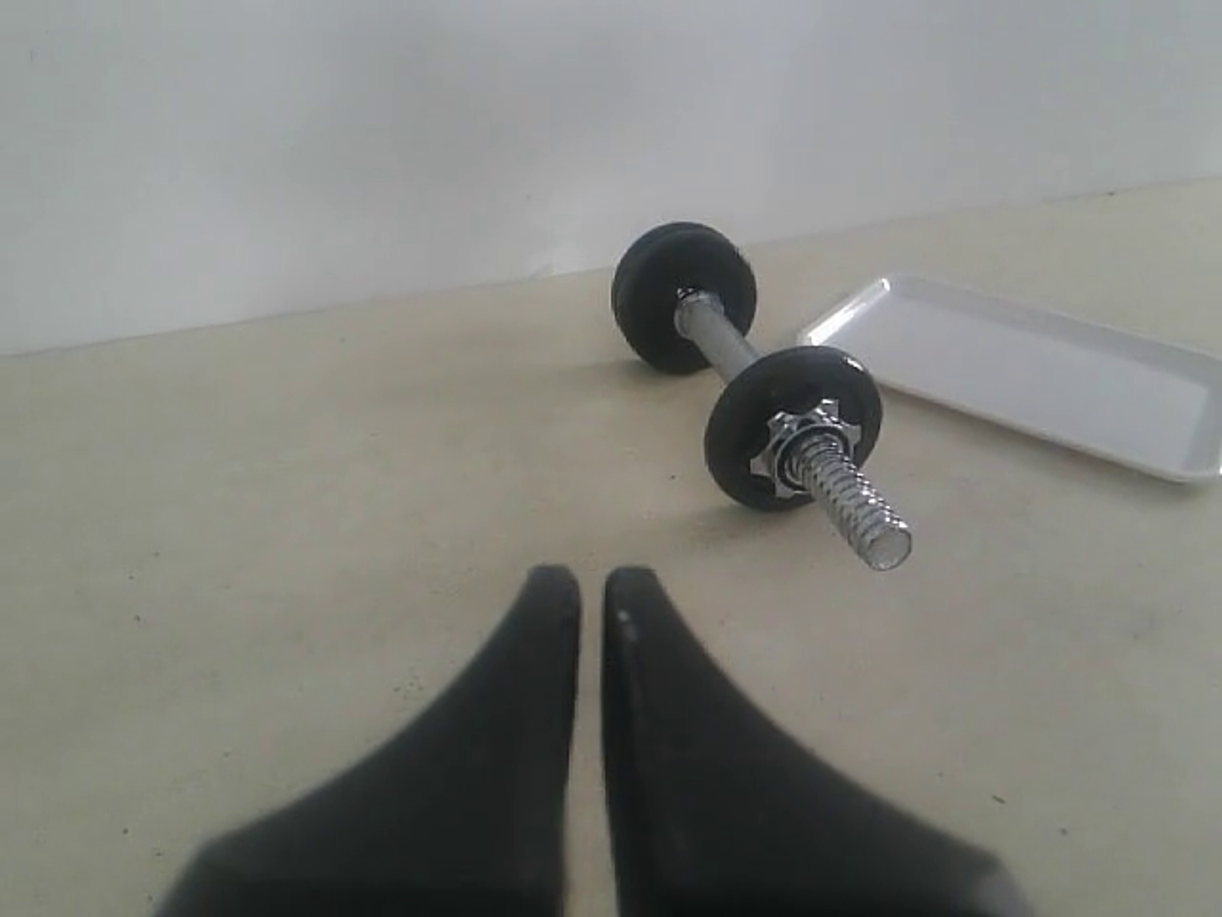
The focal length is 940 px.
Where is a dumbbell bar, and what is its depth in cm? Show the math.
Pixel: (791, 434)
Endpoints: (709, 465), (819, 349)
Span in the image = sqrt((819 - 709)**2 + (465 - 349)**2) = 160 px
Physical span ~ 6.8 cm
Distance from the camera = focal length * physical span / span in the image = 940 * 6.8 / 160 = 40.0 cm
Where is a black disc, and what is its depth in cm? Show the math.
Pixel: (673, 258)
Endpoints: (628, 340), (736, 248)
Span in the image = sqrt((736 - 628)**2 + (340 - 248)**2) = 142 px
Physical span ~ 7.7 cm
Distance from the camera = focal length * physical span / span in the image = 940 * 7.7 / 142 = 51.0 cm
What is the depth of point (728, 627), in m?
0.369
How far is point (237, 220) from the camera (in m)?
0.553
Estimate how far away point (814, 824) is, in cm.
6.6
